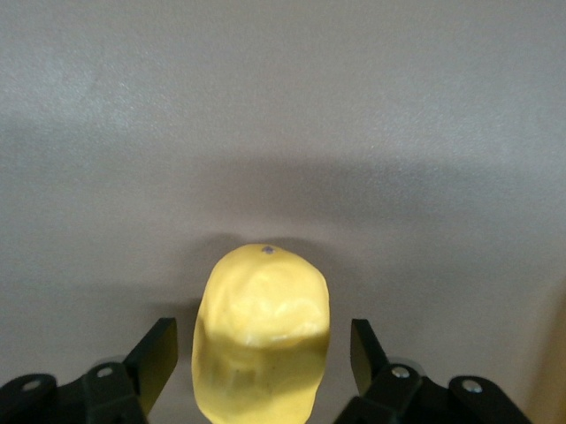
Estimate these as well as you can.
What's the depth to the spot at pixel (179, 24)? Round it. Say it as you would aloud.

Fourteen centimetres.

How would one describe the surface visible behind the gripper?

A plain, smooth grey surface

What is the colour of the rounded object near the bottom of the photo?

Yellow

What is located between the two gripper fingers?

A smooth, rounded, oblong object

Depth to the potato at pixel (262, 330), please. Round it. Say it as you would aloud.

Twelve centimetres.

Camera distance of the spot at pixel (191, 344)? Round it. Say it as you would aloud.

Seventeen centimetres.

